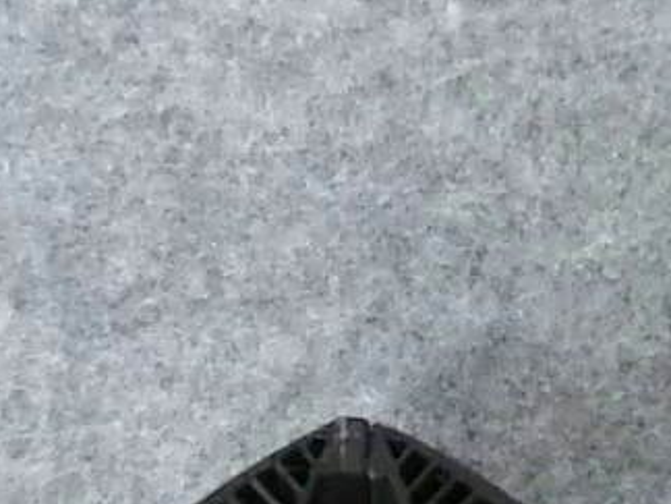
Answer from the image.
The surface at (373, 140) sits 13.9 centimeters from the camera.
From the lens, the surface at (429, 121) is about 13.7 centimeters away.
As the crow flies, the surface at (429, 121) to the surface at (373, 140) is 0.9 centimeters.
In camera coordinates, the surface at (85, 459) has a depth of 14.4 centimeters.
